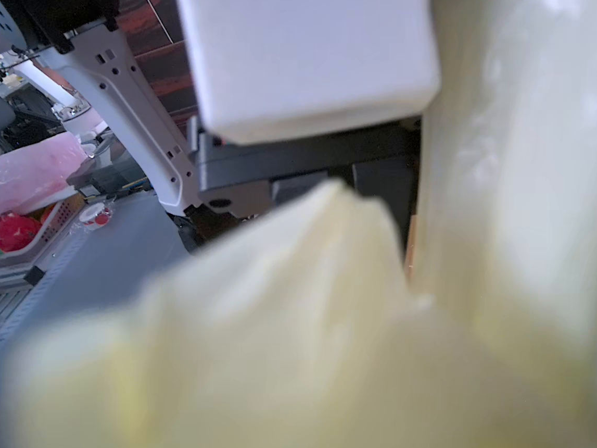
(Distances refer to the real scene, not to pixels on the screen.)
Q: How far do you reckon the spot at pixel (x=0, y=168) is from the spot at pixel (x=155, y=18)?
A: 65.3 cm
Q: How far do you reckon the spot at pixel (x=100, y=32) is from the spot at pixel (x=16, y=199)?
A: 79.2 cm
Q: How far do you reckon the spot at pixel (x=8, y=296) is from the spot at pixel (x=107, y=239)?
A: 19.1 cm
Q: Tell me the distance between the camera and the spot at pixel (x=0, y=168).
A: 103.2 cm
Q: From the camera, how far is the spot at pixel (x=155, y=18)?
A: 66.1 cm
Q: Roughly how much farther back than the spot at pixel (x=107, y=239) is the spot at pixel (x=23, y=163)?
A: 20.6 cm
